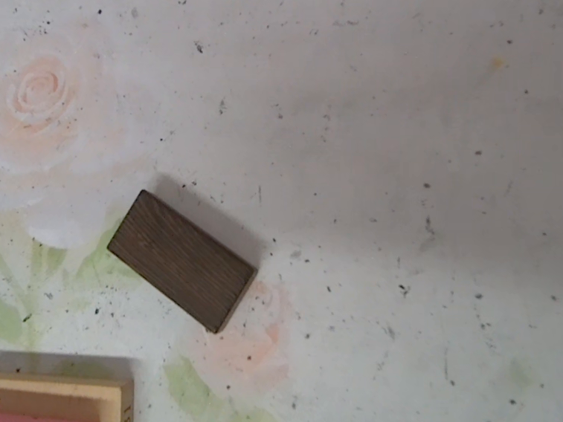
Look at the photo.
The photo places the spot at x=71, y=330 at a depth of 0.222 m.
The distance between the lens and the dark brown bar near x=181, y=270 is 0.206 m.
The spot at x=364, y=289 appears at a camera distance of 0.214 m.
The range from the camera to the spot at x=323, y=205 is 0.219 m.
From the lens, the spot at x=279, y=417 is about 0.211 m away.
